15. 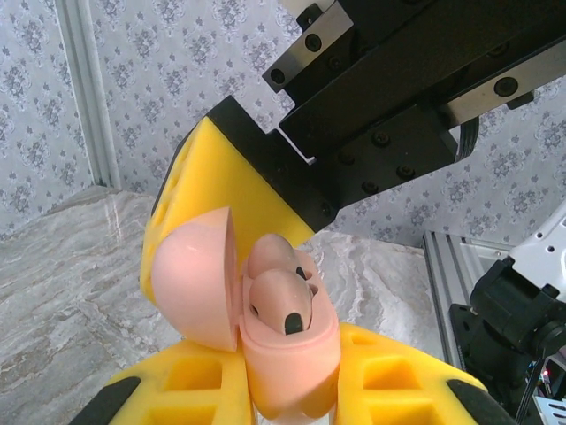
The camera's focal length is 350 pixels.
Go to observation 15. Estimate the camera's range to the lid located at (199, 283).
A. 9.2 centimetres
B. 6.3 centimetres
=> B
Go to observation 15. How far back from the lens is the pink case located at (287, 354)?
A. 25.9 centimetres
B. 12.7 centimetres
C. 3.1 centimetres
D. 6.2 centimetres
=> D
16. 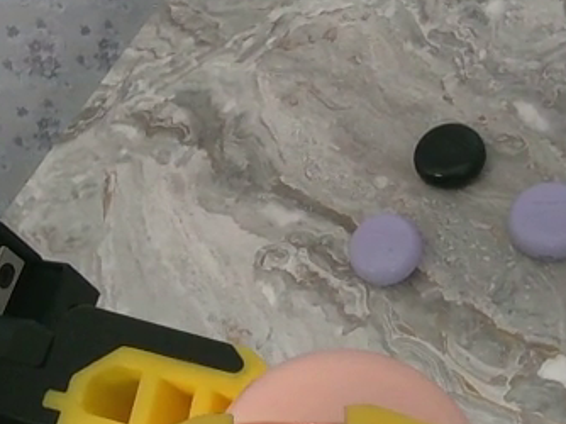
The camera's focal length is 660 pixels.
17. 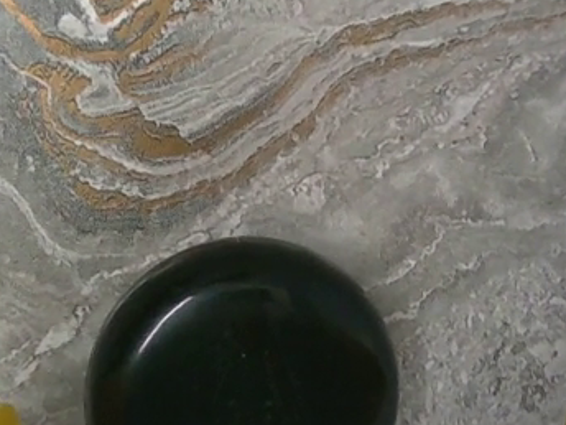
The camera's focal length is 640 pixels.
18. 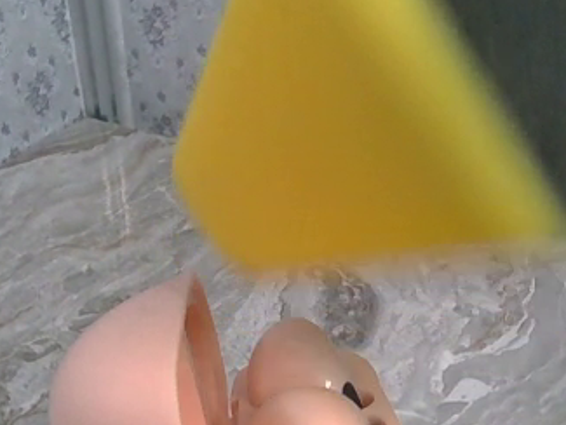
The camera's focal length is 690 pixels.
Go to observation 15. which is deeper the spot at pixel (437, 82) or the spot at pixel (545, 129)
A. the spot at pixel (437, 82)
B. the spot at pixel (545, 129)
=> B
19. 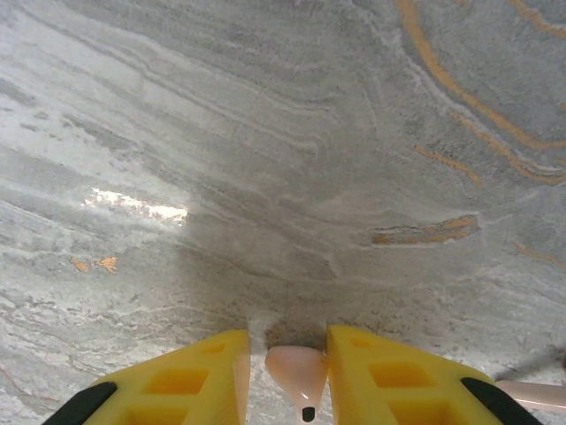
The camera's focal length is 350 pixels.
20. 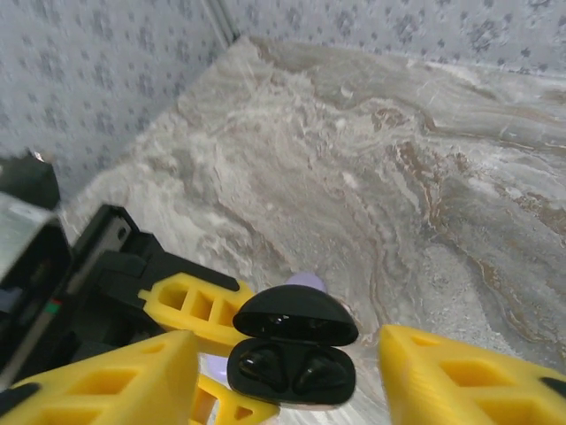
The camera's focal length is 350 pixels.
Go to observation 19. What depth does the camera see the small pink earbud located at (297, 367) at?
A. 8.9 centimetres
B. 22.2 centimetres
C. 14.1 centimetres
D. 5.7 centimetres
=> A
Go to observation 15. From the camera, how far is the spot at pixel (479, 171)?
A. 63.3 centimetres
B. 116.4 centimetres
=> A
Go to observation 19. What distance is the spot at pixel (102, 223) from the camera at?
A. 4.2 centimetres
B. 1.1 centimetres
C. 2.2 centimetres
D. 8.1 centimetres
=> D
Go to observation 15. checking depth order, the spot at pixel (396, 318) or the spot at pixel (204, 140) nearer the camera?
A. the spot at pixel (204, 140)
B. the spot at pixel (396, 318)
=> A
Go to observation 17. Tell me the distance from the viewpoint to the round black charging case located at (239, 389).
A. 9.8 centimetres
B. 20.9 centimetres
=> A
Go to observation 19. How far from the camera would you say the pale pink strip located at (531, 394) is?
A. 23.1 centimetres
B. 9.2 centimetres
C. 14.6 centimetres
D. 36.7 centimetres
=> B
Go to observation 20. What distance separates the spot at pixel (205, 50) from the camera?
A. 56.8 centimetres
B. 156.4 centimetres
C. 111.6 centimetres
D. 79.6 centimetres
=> D
